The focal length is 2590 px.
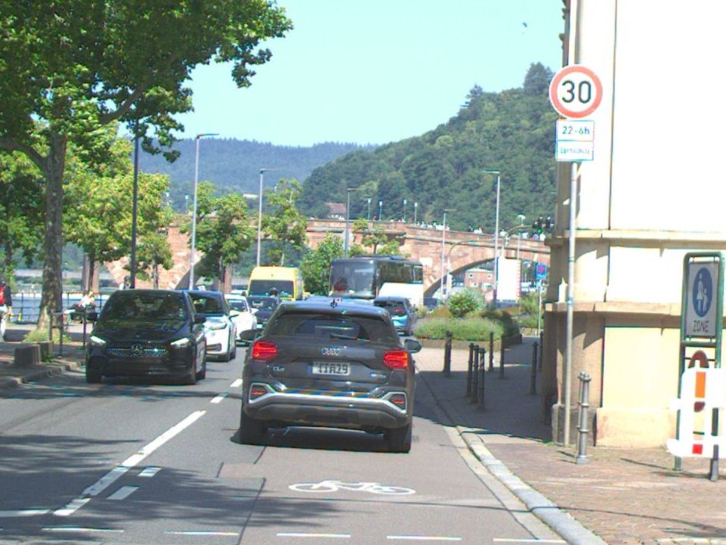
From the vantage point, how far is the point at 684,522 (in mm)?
18256

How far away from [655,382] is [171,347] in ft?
50.0

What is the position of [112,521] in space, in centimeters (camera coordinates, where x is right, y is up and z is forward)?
(-166, -163, 1708)

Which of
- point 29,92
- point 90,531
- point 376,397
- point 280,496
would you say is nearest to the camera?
point 90,531

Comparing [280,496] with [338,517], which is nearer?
[338,517]

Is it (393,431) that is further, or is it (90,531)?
(393,431)

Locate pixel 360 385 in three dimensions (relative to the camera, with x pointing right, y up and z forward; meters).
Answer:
(-0.02, -1.10, 25.51)

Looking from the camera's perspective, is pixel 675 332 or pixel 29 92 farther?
pixel 29 92

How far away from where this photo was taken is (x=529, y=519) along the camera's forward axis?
18606 mm

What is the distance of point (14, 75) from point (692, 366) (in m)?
25.1

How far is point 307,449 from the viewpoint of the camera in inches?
1048

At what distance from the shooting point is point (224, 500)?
749 inches

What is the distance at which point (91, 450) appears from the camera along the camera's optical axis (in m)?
25.2

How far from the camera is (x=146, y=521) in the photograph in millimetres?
17187

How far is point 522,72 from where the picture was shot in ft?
93.2

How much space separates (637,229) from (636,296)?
733 millimetres

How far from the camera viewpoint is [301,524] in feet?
56.7

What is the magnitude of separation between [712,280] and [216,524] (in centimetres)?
910

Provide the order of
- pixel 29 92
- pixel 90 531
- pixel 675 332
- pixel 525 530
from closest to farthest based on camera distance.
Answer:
pixel 90 531 < pixel 525 530 < pixel 675 332 < pixel 29 92

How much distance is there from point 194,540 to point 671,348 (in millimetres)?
13104

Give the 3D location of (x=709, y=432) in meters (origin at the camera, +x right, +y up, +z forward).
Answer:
(3.75, -1.72, 27.97)

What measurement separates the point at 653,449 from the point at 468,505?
355 inches

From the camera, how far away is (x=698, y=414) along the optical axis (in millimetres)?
24220
